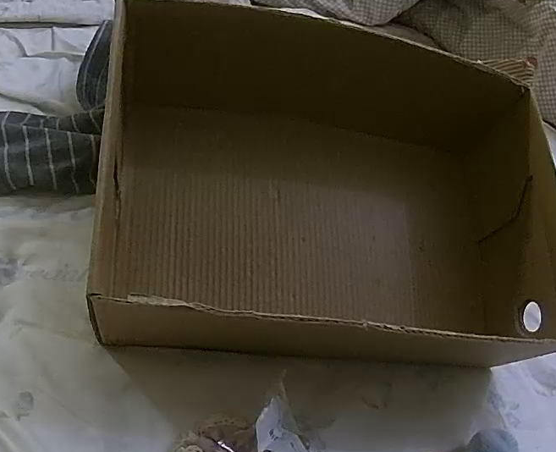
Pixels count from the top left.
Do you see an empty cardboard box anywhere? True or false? true
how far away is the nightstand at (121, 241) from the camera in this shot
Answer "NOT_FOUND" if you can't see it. NOT_FOUND
